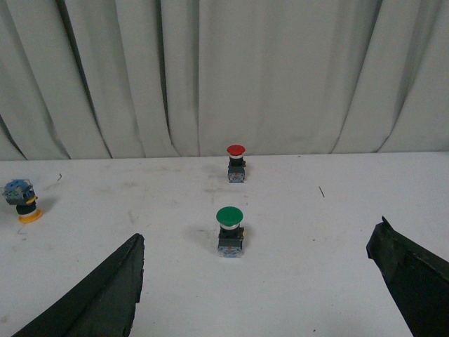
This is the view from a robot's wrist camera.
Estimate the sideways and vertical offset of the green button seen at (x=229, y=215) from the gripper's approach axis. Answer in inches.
0.1 inches left, 7.1 inches down
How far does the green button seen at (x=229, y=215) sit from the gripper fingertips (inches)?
approx 11.7 inches
